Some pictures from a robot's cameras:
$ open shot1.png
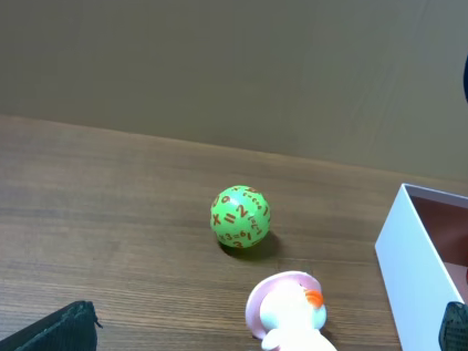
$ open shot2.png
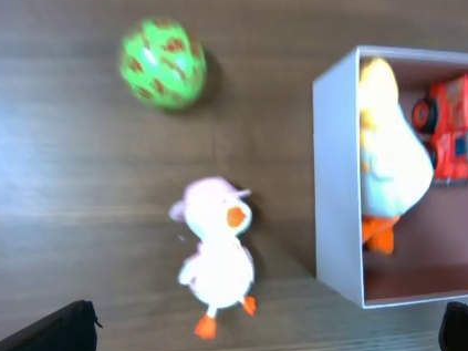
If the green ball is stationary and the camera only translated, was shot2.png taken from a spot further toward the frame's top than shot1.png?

no

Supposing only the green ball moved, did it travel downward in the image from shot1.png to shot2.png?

no

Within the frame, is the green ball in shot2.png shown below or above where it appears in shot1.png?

above

